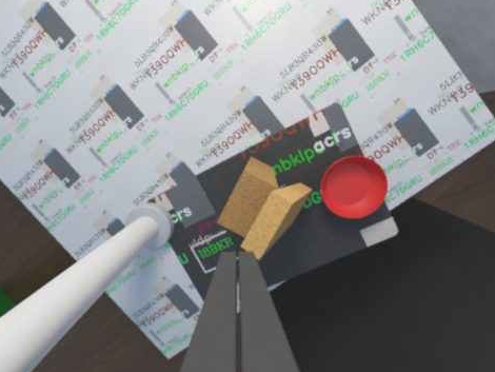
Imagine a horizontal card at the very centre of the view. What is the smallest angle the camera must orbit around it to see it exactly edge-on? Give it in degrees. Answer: 76
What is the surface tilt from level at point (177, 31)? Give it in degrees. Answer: 0
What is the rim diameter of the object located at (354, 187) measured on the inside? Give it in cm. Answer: 10
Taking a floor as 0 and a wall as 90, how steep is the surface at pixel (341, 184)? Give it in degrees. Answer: 0
